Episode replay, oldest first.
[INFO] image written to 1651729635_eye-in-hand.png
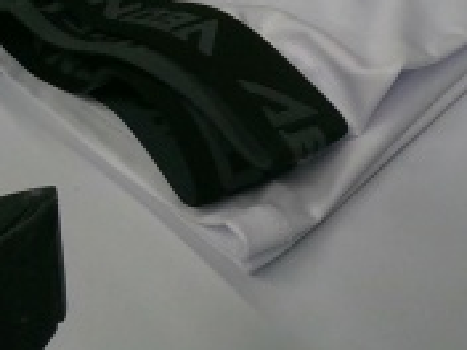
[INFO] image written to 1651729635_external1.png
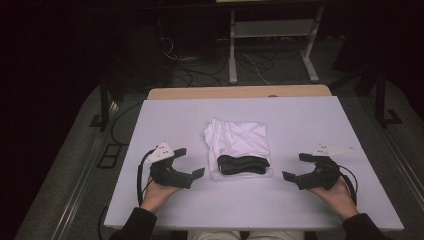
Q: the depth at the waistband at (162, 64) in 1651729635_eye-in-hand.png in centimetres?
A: 18.0 cm
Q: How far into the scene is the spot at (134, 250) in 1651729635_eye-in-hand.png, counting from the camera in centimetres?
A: 18.3 cm
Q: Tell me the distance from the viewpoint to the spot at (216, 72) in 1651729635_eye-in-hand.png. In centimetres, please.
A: 17.7 cm
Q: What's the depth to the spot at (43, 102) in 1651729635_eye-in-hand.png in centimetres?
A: 23.7 cm
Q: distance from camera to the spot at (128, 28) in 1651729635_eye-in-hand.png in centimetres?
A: 20.0 cm
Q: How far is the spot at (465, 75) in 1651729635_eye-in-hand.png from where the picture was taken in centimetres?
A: 19.1 cm
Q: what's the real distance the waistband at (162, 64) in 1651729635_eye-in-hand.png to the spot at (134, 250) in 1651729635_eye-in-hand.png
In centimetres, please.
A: 5.8 cm
